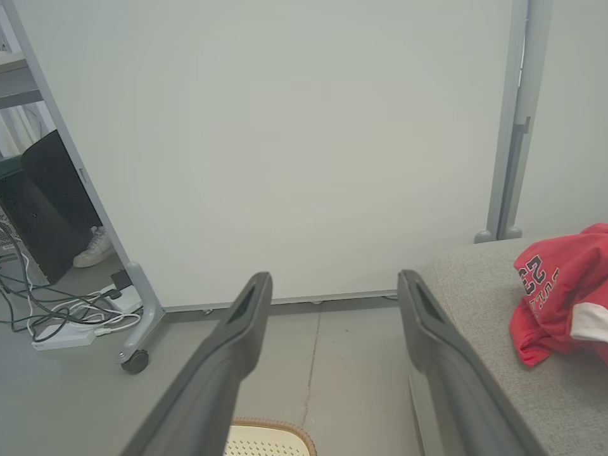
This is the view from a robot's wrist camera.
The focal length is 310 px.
Measured from the camera, pixel (581, 156) is 659mm away.
The distance from the camera to pixel (362, 372) is 718mm.
Relative to pixel (150, 365), pixel (96, 259) is further back by 708mm.
Comparing pixel (211, 194) and pixel (475, 123), the more distant object is pixel (211, 194).
The distance from the camera to pixel (387, 417) is 604mm.
